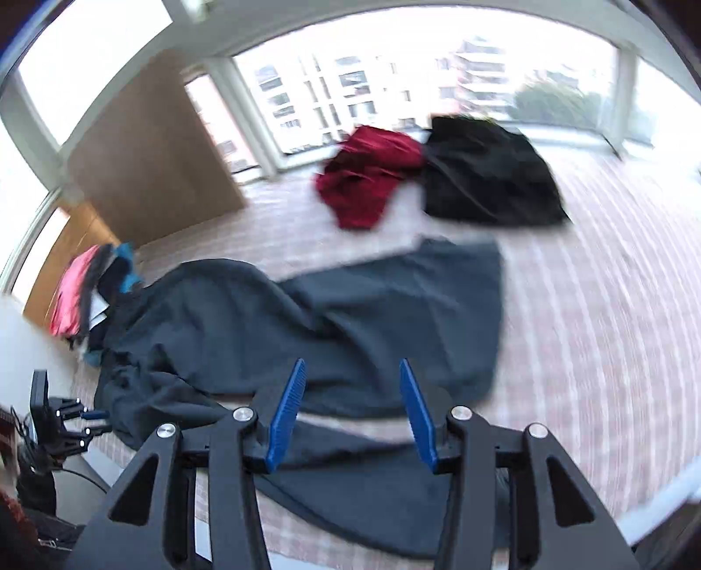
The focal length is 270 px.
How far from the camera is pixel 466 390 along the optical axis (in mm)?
239

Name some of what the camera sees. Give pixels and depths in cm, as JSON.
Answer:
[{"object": "trousers", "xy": [350, 316], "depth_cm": 30.3}, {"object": "red garment", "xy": [368, 175], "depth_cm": 40.6}, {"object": "wooden panel", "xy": [148, 153], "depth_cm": 41.7}]

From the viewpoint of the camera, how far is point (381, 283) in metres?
0.320

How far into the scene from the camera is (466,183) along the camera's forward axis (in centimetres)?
34.2

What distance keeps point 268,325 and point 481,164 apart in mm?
384

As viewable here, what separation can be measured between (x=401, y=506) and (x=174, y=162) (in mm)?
695

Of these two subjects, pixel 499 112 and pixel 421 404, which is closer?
pixel 421 404

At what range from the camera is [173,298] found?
0.404 metres

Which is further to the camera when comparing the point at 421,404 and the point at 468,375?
the point at 468,375

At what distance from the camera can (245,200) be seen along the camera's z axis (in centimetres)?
53.3

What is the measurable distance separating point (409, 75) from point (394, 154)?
194 millimetres

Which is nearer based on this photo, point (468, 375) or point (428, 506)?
point (428, 506)

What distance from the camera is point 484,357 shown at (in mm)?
252

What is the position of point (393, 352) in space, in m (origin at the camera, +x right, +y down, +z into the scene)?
(0.043, 0.061, 0.272)

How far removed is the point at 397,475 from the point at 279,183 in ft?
1.815

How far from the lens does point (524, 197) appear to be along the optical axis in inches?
12.80

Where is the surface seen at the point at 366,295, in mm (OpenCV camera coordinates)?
(18, 3, 311)

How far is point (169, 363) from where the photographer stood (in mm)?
317
